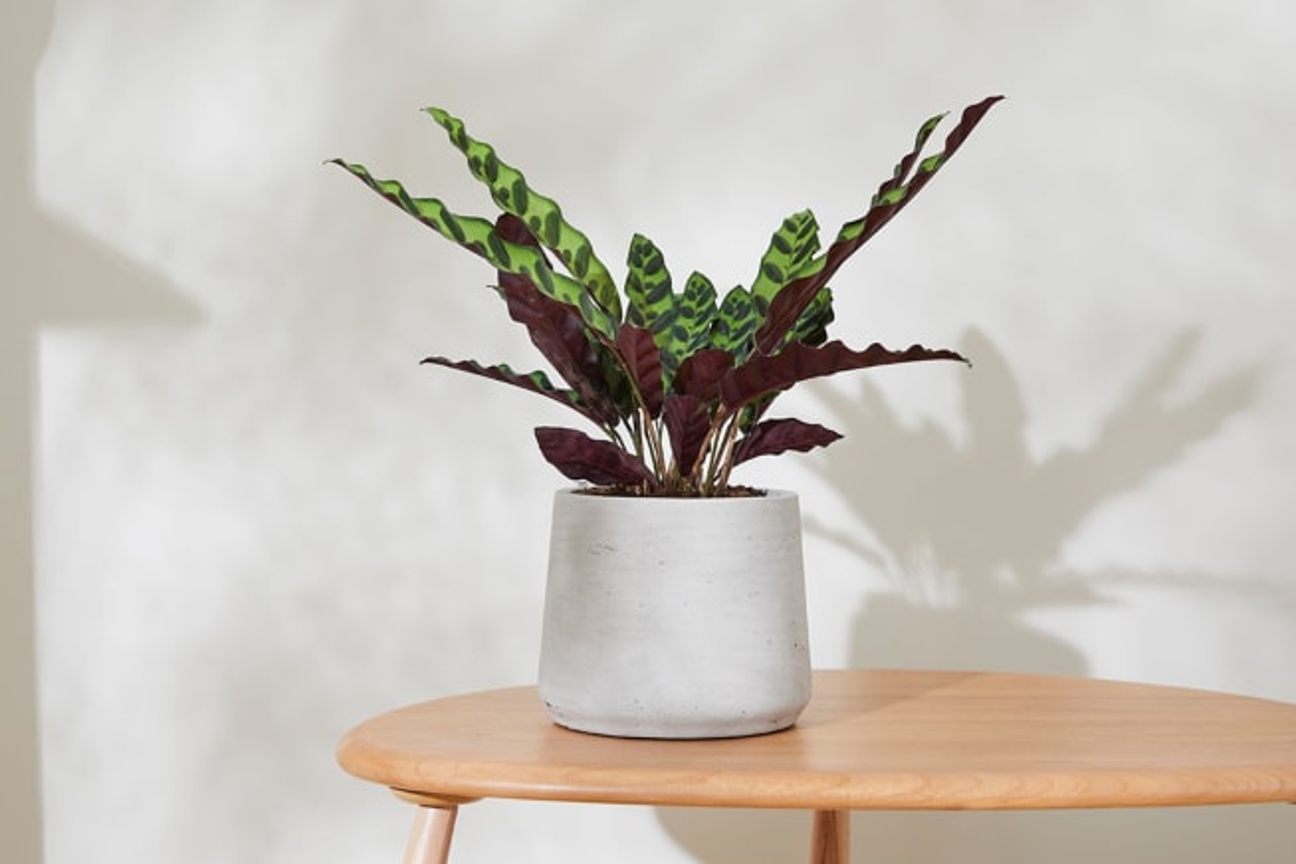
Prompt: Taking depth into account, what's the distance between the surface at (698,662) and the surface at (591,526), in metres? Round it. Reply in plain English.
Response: The 3D distance between the surface at (698,662) and the surface at (591,526) comes to 0.1m.

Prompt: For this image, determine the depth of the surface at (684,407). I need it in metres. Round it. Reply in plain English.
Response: The range from the camera to the surface at (684,407) is 1.4m.

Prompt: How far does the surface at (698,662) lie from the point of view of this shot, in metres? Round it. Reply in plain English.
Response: Measured from the camera, the surface at (698,662) is 1.4m away.

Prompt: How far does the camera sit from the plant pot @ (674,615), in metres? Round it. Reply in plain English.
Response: The camera is separated from the plant pot @ (674,615) by 1.4m.

